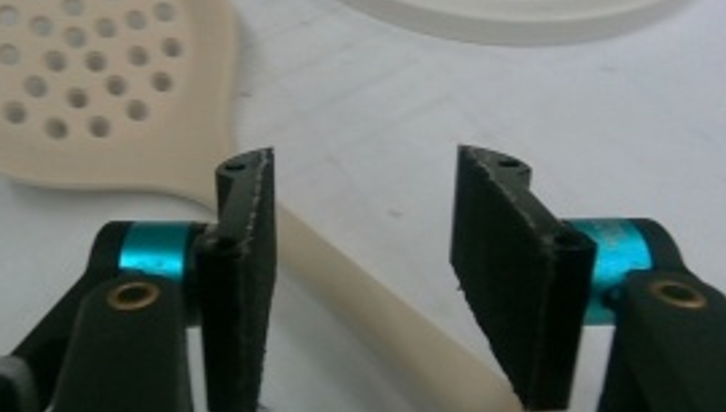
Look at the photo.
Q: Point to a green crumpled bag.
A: not in the image
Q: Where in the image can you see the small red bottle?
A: small red bottle not found
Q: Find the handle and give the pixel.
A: [369, 297]
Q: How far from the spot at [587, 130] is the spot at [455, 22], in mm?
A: approx. 58 millimetres
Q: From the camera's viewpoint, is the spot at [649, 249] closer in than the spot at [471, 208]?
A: yes
